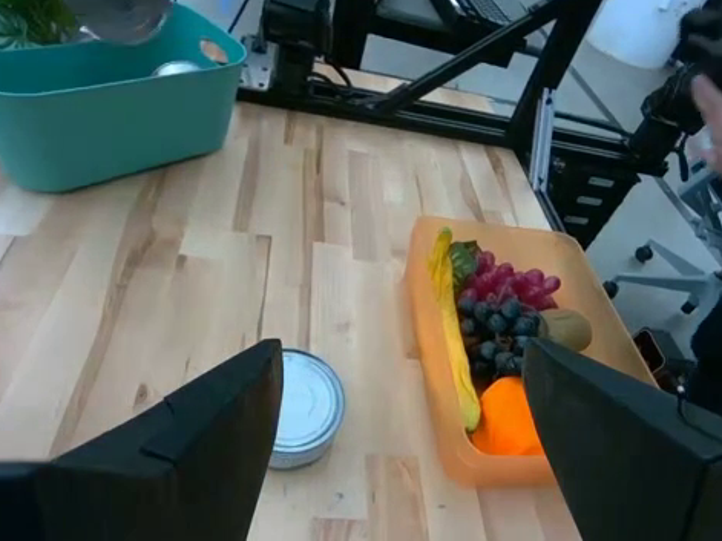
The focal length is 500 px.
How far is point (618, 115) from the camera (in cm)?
331.4
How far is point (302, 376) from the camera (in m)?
0.38
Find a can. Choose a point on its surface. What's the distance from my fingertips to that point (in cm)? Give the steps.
Where the fingertips would meet: pixel (407, 356), depth ≈ 11.0 cm
Can: pixel (311, 416), depth ≈ 35.8 cm
Ahead = object depth − fingertip depth = 35.8 − 11.0 = 24.8 cm
Right of the fingertips ≈ -4.6 cm
Down from the fingertips ≈ 8.6 cm
Total distance = √(ahead² + right² + down²) = √(24.8² + (-4.6)² + 8.6²) = 26.6 cm
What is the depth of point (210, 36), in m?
0.59
